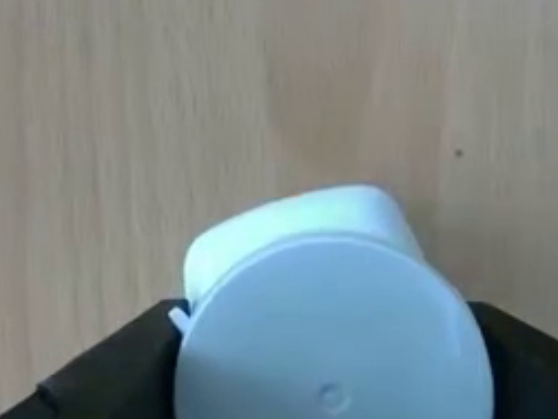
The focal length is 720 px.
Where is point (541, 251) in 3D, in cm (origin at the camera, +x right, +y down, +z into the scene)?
(5.9, 0.9, 16.1)

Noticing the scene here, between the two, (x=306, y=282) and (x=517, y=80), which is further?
(x=517, y=80)

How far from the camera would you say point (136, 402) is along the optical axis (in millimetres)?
74

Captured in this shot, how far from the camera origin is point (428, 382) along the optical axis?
86 mm

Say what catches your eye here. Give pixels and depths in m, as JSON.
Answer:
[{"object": "white bottle", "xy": [328, 389], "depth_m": 0.086}]

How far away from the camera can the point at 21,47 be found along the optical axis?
17.0 centimetres

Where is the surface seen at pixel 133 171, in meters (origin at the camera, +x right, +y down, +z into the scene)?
(-0.034, -0.009, 0.168)

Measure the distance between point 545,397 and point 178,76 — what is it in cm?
11.5

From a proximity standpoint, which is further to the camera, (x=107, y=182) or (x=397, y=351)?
(x=107, y=182)

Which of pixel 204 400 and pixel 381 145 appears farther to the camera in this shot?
pixel 381 145

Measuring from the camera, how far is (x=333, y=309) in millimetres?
86

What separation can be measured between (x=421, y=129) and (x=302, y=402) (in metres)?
0.092

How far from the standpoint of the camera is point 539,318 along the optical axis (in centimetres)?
16.2

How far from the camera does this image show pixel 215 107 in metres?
0.166

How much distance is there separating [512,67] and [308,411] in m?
0.105

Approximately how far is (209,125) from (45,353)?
67mm

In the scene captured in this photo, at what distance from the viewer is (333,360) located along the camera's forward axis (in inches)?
3.40

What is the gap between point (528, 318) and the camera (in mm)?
162
